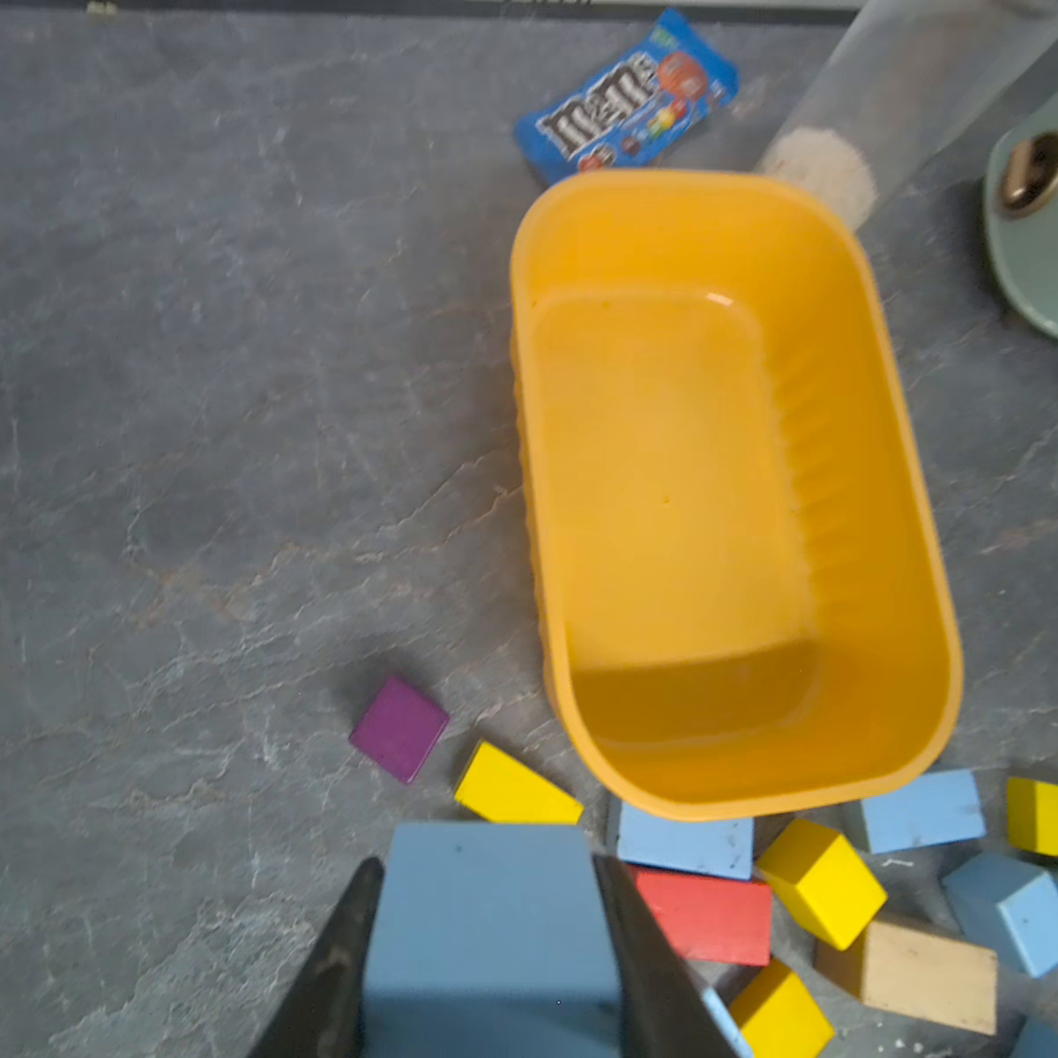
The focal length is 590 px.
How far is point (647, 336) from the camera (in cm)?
30.9
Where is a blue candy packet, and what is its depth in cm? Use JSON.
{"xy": [666, 85], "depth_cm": 33.5}
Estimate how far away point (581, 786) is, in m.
0.26
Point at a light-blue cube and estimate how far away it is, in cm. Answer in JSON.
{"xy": [654, 843], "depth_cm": 24.8}
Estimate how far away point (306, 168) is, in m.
0.30
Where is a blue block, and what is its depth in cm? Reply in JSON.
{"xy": [489, 972], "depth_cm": 6.9}
